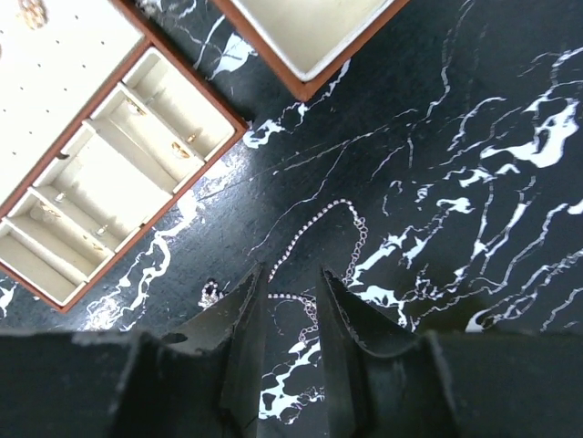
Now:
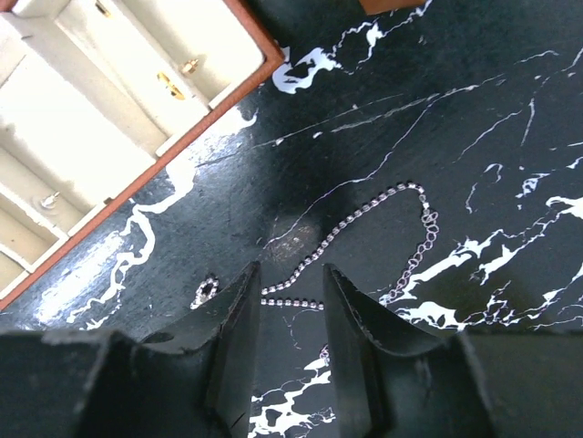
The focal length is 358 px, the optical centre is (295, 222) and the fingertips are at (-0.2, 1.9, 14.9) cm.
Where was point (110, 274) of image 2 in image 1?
[138, 285]
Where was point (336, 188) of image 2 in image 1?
[293, 207]
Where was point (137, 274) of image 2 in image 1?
[158, 283]
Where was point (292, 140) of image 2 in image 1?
[259, 178]
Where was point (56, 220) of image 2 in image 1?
[105, 243]
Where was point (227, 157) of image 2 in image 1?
[217, 192]
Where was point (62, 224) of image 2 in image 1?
[109, 245]
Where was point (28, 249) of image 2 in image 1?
[84, 268]
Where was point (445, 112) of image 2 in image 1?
[355, 151]
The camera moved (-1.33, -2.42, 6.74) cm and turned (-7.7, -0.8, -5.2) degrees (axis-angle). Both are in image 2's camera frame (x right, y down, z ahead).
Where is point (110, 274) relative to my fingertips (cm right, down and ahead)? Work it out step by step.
In image 1: (138, 285)
Lens distortion: small
With the camera's turn undone = (138, 285) rotated by (7.7, 0.8, 5.2) degrees = (143, 222)
Disparity in y = 222 - 274 = -52 px
Pixels from centre = 222 - 222 = 0 px
Depth = (focal length * move down - pixels from centre * move ahead) / disparity = (358 * (-2.42) - 0 * 6.74) / (-52) = (-866.36 - 0) / (-52) = -866.36 / (-52) = 16.7 cm
Right of the camera = (x - centre x) * depth / focal length = (110 - 295) * 16.7 / 358 = -8.6 cm
Down from the camera = (y - centre y) * depth / focal length = (274 - 222) * 16.7 / 358 = 2.4 cm
Offset = (right, down, depth) - fingertips = (-8.6, 2.4, 16.7) - (-0.2, 1.9, 14.9) = (-8.4, 0.5, 1.8) cm
Is that point where the fingertips would close? no
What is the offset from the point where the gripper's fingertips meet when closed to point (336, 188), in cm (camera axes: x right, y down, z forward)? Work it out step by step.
In image 1: (293, 207)
Lens distortion: small
With the camera's turn undone = (293, 207) rotated by (7.7, 0.8, 5.2) degrees = (302, 158)
Disparity in x = 302 - 336 = -34 px
Pixels from centre = 302 - 295 = 7 px
Depth = (focal length * move right - pixels from centre * move ahead) / disparity = (358 * (-1.33) - 7 * 6.74) / (-34) = (-476.14 - 47.18) / (-34) = -523.32 / (-34) = 15.4 cm
Right of the camera = (x - centre x) * depth / focal length = (336 - 295) * 15.4 / 358 = 1.8 cm
Down from the camera = (y - centre y) * depth / focal length = (188 - 222) * 15.4 / 358 = -1.5 cm
Offset = (right, down, depth) - fingertips = (1.8, -1.5, 15.4) - (-0.2, 1.9, 14.9) = (2.0, -3.4, 0.5) cm
Is that point where the fingertips would close? no
